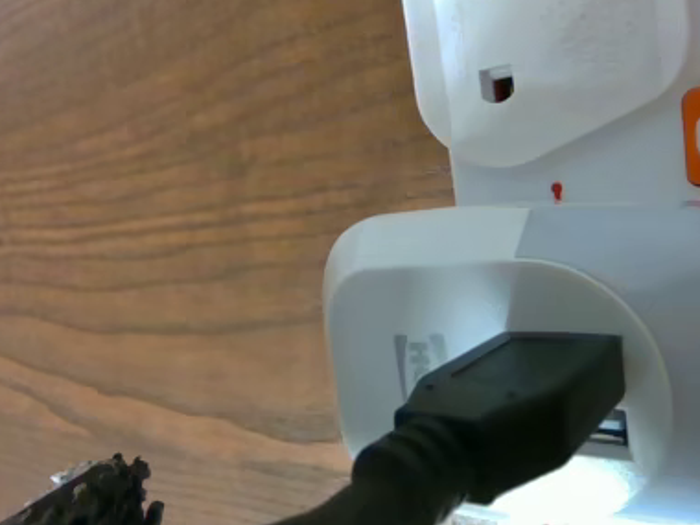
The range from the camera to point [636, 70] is 9.1 cm.
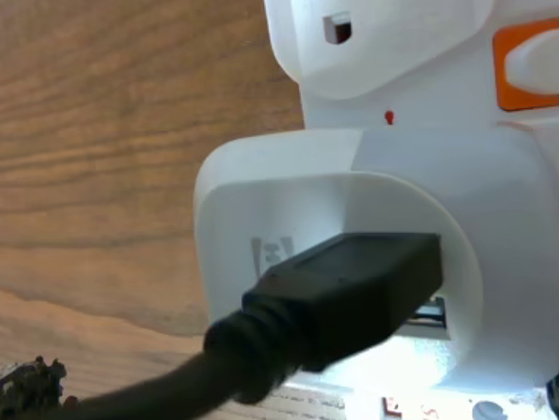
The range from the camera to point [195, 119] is 16.7 cm.
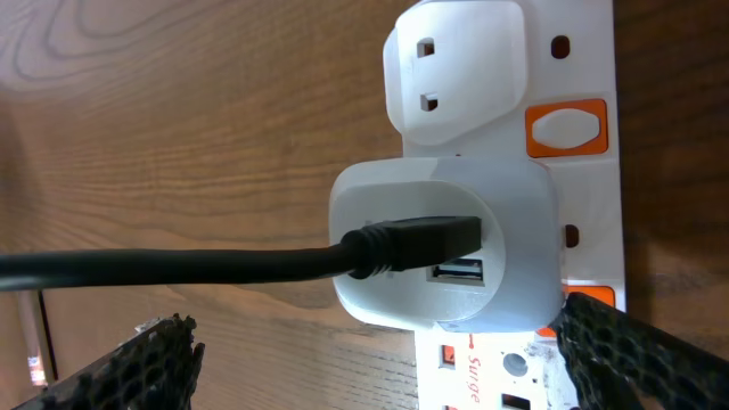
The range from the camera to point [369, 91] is 17.4 cm.
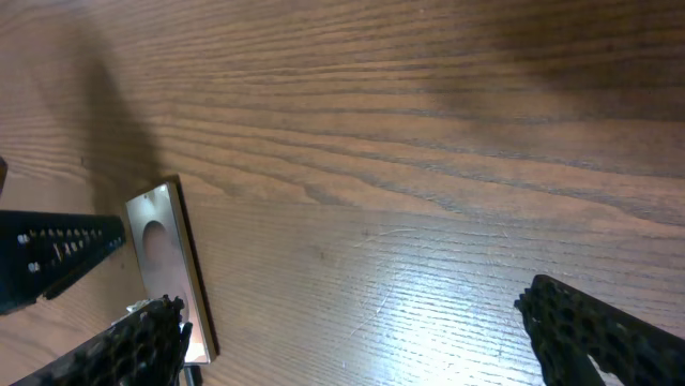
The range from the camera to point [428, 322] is 21.0 cm.
